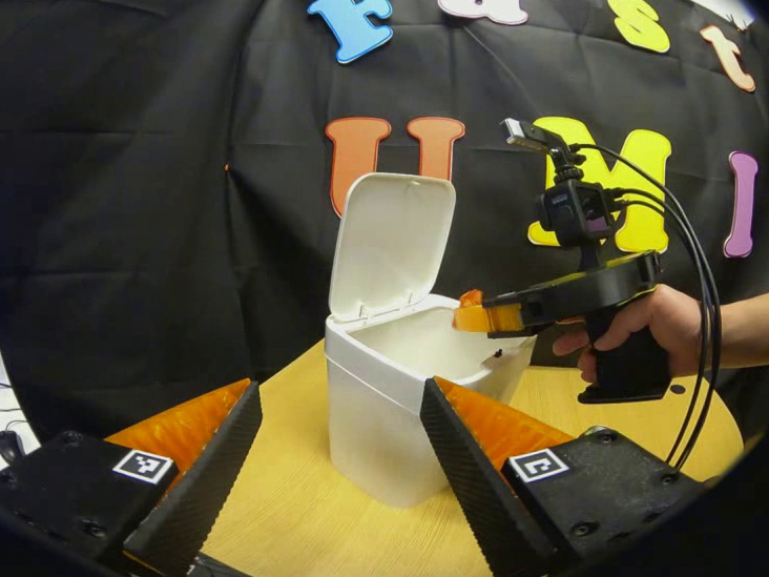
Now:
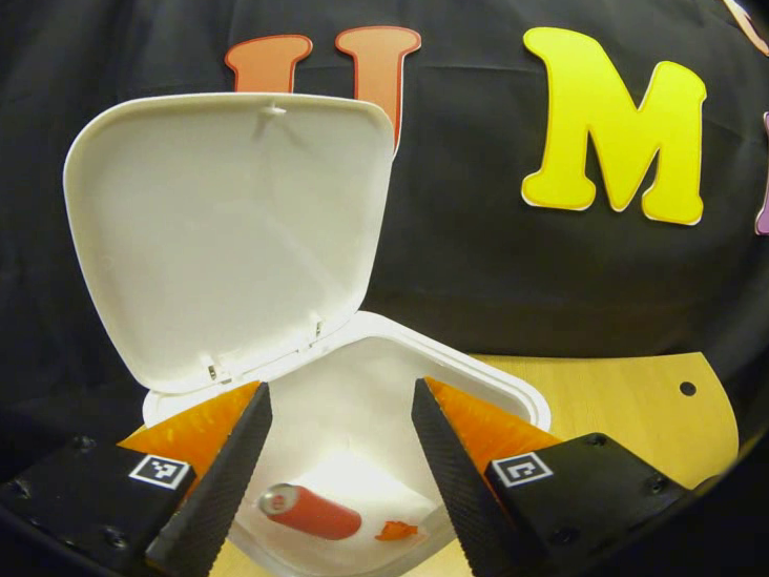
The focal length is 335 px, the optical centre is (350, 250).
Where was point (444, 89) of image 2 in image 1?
[479, 167]
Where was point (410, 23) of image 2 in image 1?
[457, 114]
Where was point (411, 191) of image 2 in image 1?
[455, 235]
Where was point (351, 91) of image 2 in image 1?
[418, 167]
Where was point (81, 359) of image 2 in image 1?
[167, 352]
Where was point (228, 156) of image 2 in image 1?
[391, 204]
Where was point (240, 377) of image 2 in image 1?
[371, 318]
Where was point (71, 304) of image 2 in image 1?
[172, 303]
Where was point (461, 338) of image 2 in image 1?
hidden
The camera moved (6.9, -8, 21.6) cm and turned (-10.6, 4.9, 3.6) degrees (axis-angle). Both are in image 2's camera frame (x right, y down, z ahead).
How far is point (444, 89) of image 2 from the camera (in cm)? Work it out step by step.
Same point in image 1: (479, 167)
Lens distortion: too large to triangulate
Depth by eye ≈ 39.2 cm
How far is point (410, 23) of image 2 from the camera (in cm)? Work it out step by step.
Same point in image 1: (457, 114)
Lens distortion: too large to triangulate
Depth by eye ≈ 37.2 cm
